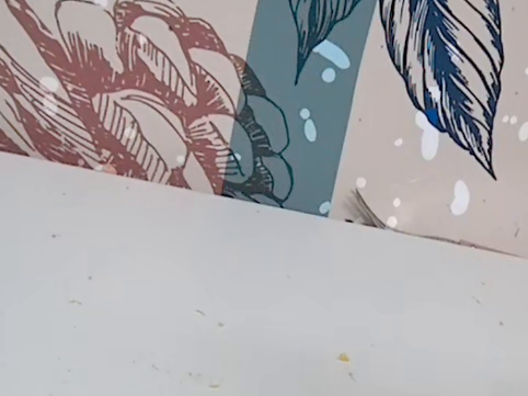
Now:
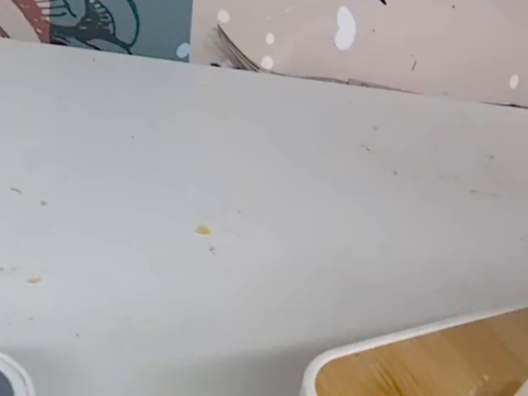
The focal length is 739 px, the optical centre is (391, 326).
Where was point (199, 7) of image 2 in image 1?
[343, 173]
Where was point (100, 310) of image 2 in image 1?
out of view
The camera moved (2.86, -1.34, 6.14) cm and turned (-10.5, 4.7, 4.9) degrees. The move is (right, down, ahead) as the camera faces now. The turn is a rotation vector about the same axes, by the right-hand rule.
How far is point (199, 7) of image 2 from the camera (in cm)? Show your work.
Same point in image 1: (343, 173)
Lens distortion: small, but non-square pixels can throw off triangulation
Depth by eye ≈ 50.2 cm
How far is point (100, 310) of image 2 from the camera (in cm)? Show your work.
Same point in image 1: out of view, so can't triangulate
Depth by eye ≈ 31.8 cm
